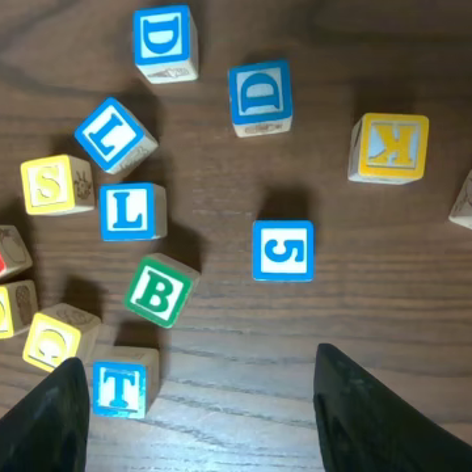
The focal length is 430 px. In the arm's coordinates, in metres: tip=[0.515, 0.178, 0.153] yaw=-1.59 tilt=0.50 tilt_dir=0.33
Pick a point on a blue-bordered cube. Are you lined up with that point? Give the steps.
Blue-bordered cube: at (285, 237)
Going straight down, the gripper lands at: (239, 305)
Error right in the image: about 0.025 m
Error up in the image: about 0.037 m
Image right, in the arm's axes = (cos(yaw), sin(yaw)) = (cos(-1.59), sin(-1.59)) = (-0.019, -1.000)
Image up, in the arm's axes = (-sin(yaw), cos(yaw)) = (1.000, -0.019)
Move = error right * image right + error up * image up = 0.025 * (-0.019, -1.000) + 0.037 * (1.000, -0.019) = (0.037, -0.026) m
Goal = tip + move = (0.515, 0.178) + (0.037, -0.026) = (0.552, 0.152) m
Length of the move = sqrt(0.037^2 + (-0.026)^2) = 0.045 m
Lined up (within 0.02 m)? 0.045 >= 0.02, so no
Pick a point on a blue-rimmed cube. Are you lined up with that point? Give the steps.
Blue-rimmed cube: at (258, 80)
Going straight down, the gripper lands at: (239, 305)
Error right in the image: about 0.013 m
Error up in the image: about 0.117 m
Image right, in the arm's axes = (cos(yaw), sin(yaw)) = (cos(-1.59), sin(-1.59)) = (-0.019, -1.000)
Image up, in the arm's axes = (-sin(yaw), cos(yaw)) = (1.000, -0.019)
Move = error right * image right + error up * image up = 0.013 * (-0.019, -1.000) + 0.117 * (1.000, -0.019) = (0.117, -0.015) m
Goal = tip + move = (0.515, 0.178) + (0.117, -0.015) = (0.632, 0.163) m
Length of the move = sqrt(0.117^2 + (-0.015)^2) = 0.118 m
Lined up (within 0.02 m)? 0.118 >= 0.02, so no
